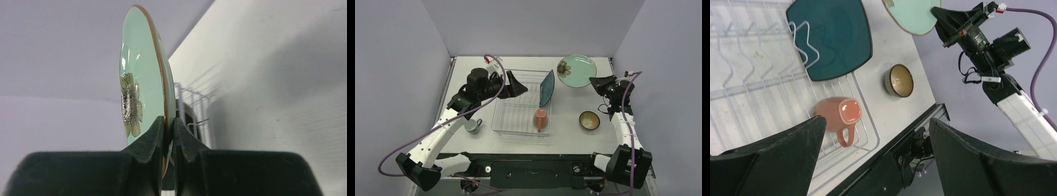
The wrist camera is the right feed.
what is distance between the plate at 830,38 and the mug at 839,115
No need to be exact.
about 16cm
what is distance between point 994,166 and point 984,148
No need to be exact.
about 2cm
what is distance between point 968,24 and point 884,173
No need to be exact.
about 46cm
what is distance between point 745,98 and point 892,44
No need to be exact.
about 49cm
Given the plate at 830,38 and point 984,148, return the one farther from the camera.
the plate at 830,38
